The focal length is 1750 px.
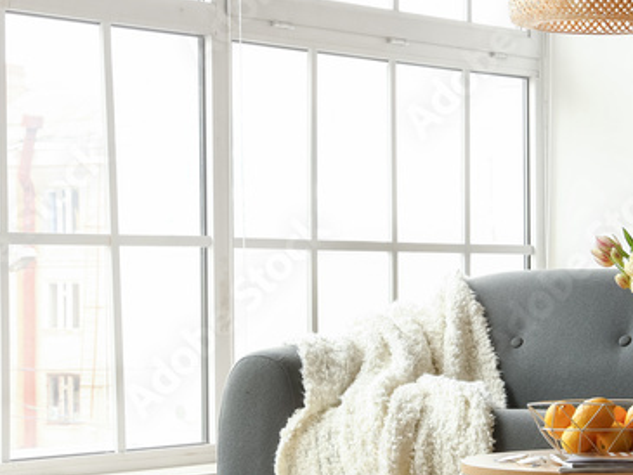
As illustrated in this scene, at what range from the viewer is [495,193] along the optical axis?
6382 mm

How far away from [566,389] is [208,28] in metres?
1.58

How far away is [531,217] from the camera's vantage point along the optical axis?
6567 mm

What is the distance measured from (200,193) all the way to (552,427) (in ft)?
7.67

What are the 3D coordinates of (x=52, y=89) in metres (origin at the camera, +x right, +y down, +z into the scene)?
(-0.71, -0.40, 4.80)

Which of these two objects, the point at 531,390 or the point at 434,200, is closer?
the point at 531,390

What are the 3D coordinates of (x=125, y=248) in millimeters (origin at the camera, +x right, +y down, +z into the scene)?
(-538, 33, 4967)

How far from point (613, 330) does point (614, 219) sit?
6.71ft

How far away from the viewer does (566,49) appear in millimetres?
6589

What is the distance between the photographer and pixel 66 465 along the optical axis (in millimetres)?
4744

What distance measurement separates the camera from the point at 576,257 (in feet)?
21.4

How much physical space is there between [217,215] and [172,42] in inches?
20.6

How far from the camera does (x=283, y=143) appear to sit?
5444mm

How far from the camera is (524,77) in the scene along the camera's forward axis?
654 cm

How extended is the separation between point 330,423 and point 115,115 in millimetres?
1292

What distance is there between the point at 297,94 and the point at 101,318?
1.07 metres

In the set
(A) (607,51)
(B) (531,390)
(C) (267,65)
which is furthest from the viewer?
(A) (607,51)

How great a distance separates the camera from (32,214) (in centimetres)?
473

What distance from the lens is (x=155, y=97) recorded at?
509cm

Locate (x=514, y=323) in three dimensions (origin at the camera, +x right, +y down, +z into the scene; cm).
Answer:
(53, 23, 463)

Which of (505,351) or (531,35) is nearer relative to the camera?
(505,351)

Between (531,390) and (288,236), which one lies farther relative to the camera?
(288,236)

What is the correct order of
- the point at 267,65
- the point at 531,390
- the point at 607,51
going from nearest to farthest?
the point at 531,390 < the point at 267,65 < the point at 607,51
